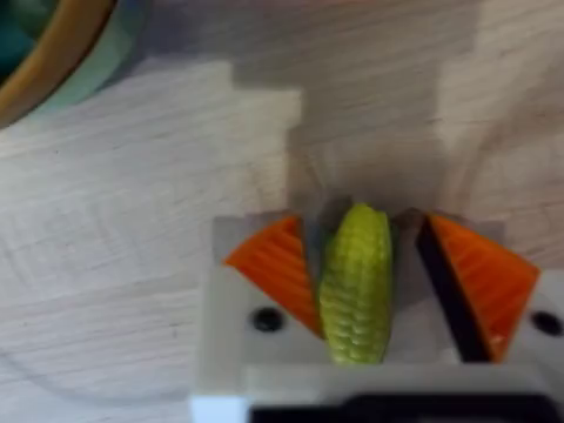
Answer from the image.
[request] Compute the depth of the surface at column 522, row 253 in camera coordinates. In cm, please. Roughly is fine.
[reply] 21 cm
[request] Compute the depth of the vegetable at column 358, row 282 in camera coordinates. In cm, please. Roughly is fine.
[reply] 18 cm
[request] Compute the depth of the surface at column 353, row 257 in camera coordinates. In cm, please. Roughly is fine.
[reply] 18 cm
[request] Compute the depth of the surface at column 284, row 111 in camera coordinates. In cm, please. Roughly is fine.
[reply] 19 cm
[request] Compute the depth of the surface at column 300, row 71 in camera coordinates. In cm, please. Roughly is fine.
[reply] 18 cm
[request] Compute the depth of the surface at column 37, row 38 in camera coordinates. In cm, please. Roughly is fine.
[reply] 12 cm
